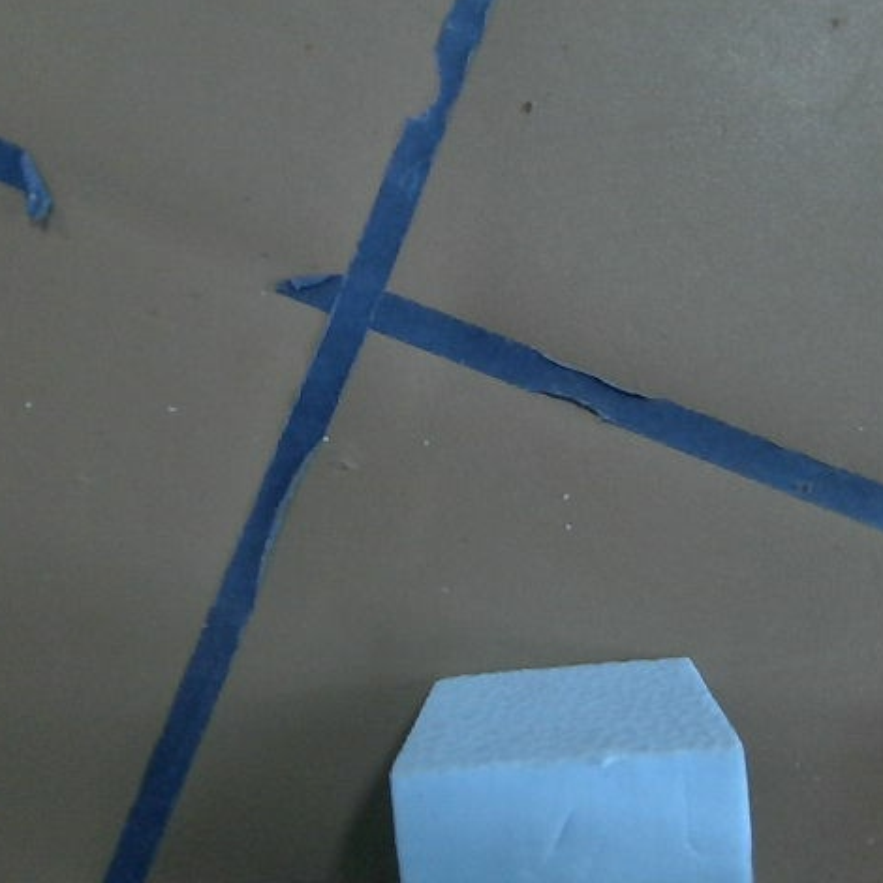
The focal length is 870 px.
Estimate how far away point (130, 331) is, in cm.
20.8
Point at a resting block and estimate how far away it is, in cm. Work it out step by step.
Pixel: (598, 771)
Edges: (391, 771), (744, 771)
Size in the image = 744 - 391 = 353 px
Actual size ≈ 5.8 cm
Distance = focal length · actual size / size in the image = 870 · 5.8 / 353 = 14.3 cm
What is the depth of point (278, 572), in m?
0.205
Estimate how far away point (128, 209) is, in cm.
20.8
